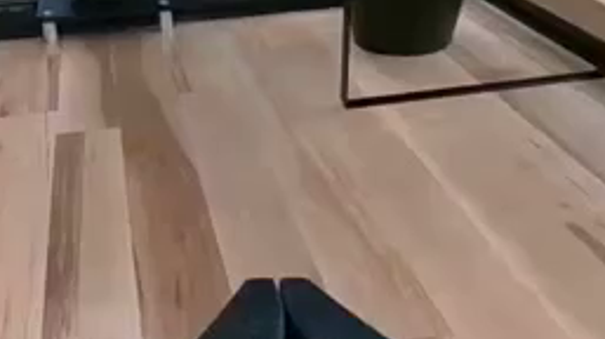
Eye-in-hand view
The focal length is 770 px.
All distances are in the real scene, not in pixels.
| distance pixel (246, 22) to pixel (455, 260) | 40 cm. |
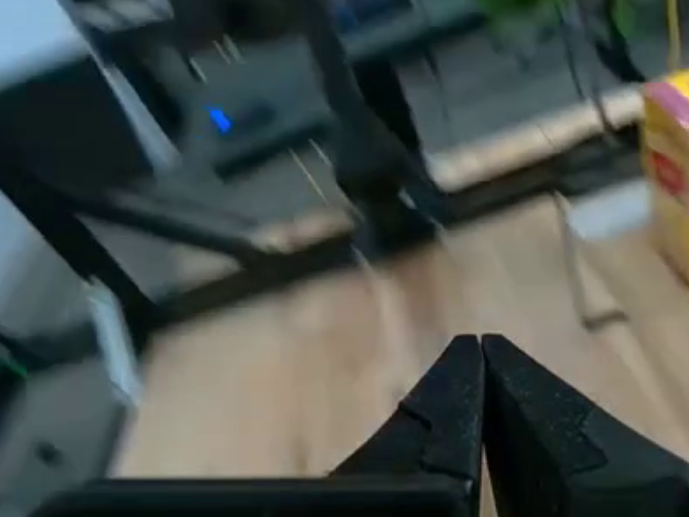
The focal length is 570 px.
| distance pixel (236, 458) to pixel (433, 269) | 30 cm. |
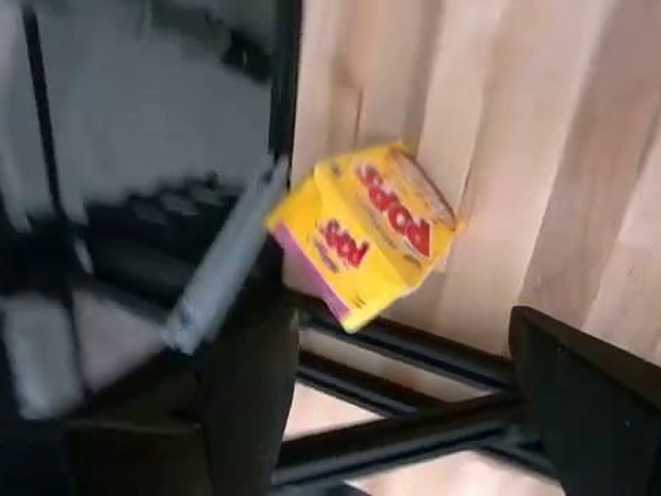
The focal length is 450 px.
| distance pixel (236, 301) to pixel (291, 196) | 15 cm. |
